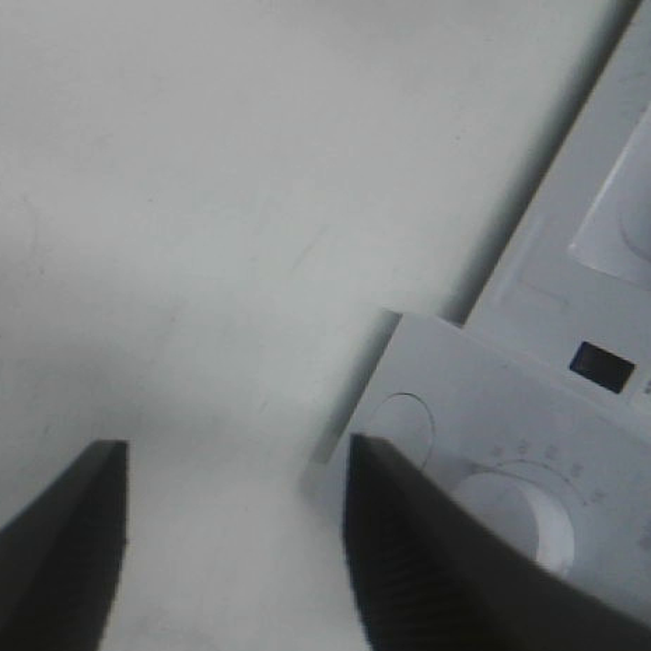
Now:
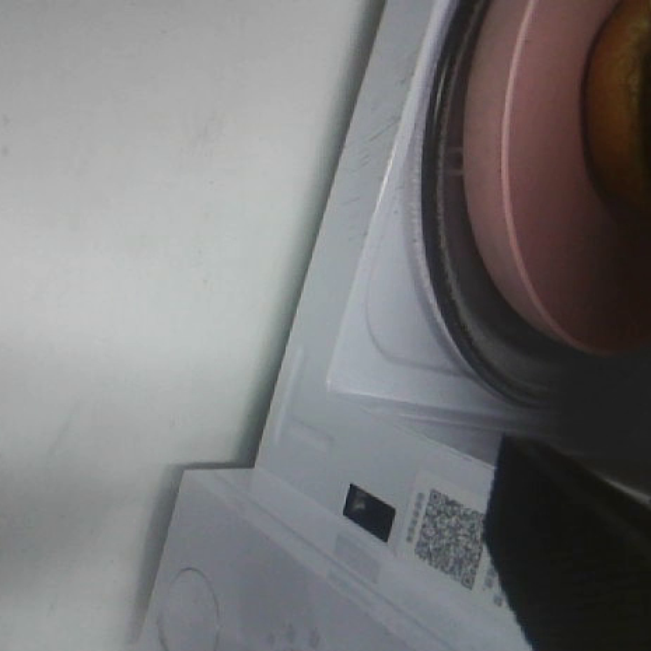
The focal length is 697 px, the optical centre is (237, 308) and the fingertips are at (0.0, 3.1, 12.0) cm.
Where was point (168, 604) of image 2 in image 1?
[372, 424]
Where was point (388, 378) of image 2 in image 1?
[625, 263]
